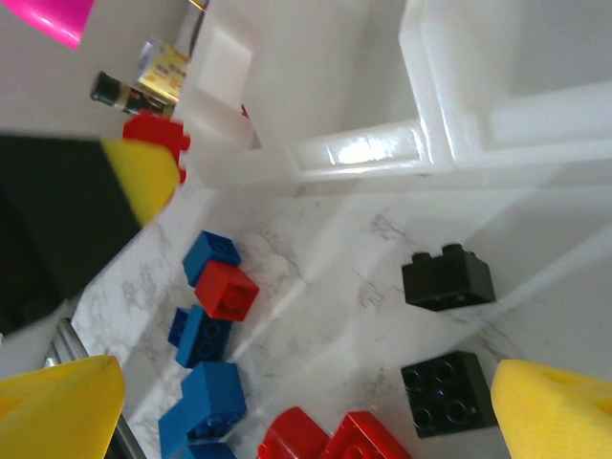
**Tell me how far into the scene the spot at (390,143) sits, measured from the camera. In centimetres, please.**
19.8 centimetres

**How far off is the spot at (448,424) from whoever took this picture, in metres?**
0.159 metres

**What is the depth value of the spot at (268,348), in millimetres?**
279 millimetres

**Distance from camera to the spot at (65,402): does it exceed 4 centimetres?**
Yes

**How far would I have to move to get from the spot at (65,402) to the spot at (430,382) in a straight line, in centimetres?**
14.5 centimetres

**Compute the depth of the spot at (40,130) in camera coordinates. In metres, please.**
0.605 metres

